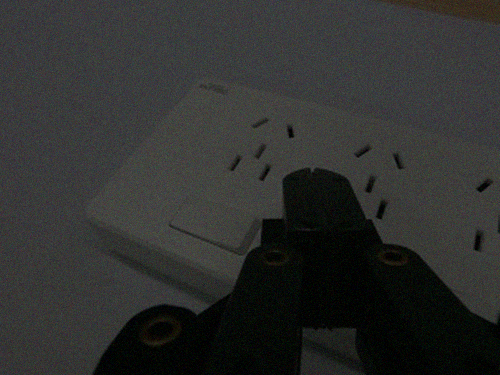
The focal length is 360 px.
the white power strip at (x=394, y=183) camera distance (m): 0.13
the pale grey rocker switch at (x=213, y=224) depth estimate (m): 0.12
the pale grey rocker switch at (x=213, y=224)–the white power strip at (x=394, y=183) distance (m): 0.06
